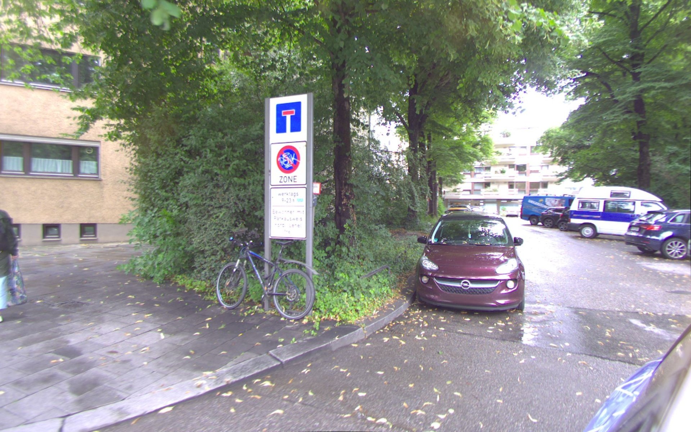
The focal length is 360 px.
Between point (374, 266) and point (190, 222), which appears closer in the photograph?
point (190, 222)

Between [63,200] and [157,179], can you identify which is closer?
[157,179]

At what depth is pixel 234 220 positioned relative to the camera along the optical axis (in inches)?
229

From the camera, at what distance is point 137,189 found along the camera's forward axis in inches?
313

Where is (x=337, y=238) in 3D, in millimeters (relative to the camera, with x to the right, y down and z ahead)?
(-71, 552, 7568)

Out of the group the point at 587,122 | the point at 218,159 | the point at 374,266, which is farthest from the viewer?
the point at 587,122

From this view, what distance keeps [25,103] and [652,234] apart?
1963 centimetres

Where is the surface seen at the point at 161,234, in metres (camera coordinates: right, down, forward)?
(-3.50, 0.42, 6.99)

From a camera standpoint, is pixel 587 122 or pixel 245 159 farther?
pixel 587 122

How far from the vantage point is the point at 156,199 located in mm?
7347

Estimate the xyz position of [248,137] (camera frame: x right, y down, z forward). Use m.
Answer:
(-1.75, -1.36, 6.79)

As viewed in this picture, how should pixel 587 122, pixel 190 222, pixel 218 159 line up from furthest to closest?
pixel 587 122 → pixel 190 222 → pixel 218 159

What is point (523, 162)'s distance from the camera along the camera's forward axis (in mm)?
61680

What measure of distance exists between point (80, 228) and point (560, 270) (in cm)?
1446

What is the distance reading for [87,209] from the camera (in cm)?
1208

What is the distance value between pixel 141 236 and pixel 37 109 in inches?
353

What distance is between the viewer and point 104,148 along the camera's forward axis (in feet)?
40.3

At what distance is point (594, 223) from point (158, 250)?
17936 mm

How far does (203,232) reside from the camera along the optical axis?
6.11 m

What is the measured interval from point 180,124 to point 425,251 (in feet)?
20.2

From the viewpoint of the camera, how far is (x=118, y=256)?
9763 mm

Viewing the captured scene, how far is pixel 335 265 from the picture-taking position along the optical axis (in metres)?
7.17

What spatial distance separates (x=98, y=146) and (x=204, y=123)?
27.1 ft
